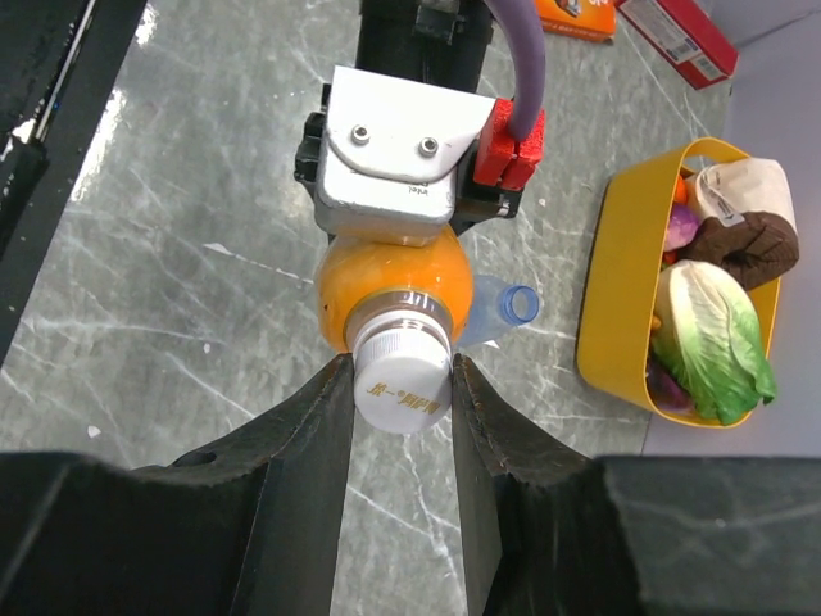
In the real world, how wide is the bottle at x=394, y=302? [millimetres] ~50 mm
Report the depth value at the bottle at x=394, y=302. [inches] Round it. ~6 in
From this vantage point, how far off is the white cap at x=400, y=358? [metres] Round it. ~0.14 m
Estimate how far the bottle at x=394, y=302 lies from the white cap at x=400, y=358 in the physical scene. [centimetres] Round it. ~2 cm
